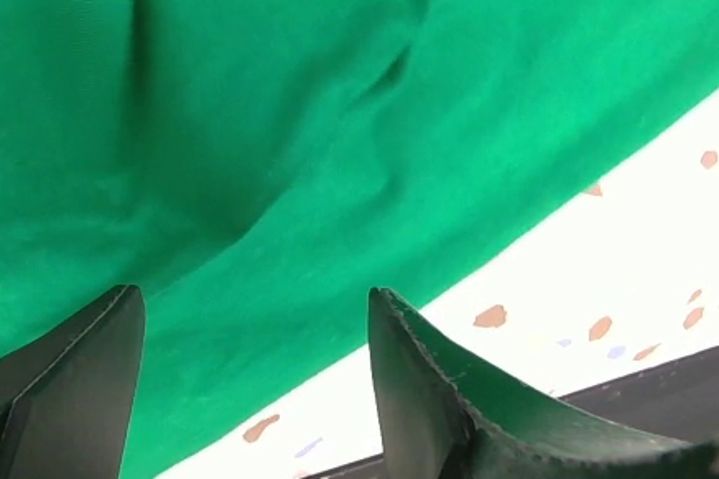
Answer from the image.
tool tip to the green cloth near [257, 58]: 6.1 centimeters
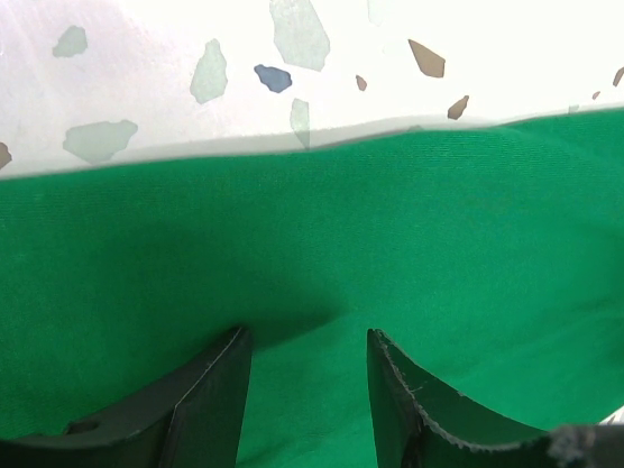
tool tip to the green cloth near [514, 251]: 10.6 centimeters
